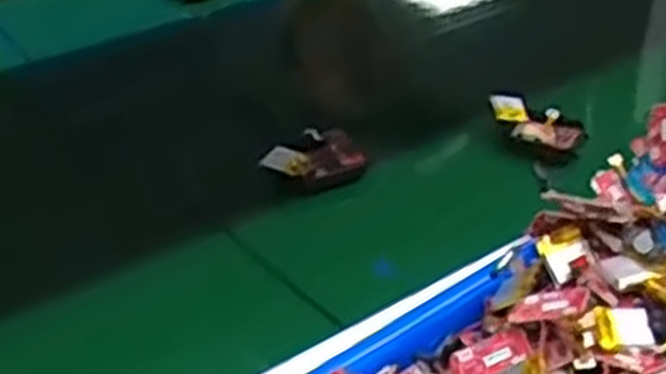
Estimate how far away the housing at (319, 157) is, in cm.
55.2
